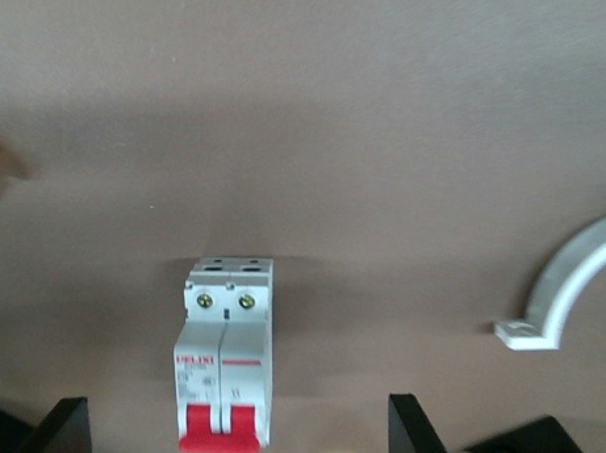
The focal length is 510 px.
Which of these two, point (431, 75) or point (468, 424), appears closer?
point (431, 75)

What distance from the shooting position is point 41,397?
0.28 m

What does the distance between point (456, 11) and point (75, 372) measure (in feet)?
0.86

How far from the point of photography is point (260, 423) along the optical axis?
0.670ft

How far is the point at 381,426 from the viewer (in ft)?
0.92

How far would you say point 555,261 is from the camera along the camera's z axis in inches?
9.85

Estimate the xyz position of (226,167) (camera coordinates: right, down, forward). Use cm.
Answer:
(-3.7, -2.8, 24.1)

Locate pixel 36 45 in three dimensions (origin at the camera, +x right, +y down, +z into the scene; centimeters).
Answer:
(-12.3, -8.4, 22.5)

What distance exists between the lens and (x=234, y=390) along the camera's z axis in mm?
200

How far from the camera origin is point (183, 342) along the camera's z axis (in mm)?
202

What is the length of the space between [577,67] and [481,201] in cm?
7.1

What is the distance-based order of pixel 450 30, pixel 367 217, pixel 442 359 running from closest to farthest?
1. pixel 450 30
2. pixel 367 217
3. pixel 442 359

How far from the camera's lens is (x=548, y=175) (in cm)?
24.3

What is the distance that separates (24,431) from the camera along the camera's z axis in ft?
0.90

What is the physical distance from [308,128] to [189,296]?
9.3cm

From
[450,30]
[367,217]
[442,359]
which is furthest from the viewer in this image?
[442,359]

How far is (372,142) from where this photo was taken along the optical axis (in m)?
0.24

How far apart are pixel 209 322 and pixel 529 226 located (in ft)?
0.52

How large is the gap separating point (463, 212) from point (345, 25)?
10.3 centimetres

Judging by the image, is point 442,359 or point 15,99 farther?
point 442,359

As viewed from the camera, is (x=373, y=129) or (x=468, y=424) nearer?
(x=373, y=129)

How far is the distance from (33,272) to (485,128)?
235 mm

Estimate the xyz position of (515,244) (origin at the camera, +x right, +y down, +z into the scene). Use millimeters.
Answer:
(103, 9, 252)
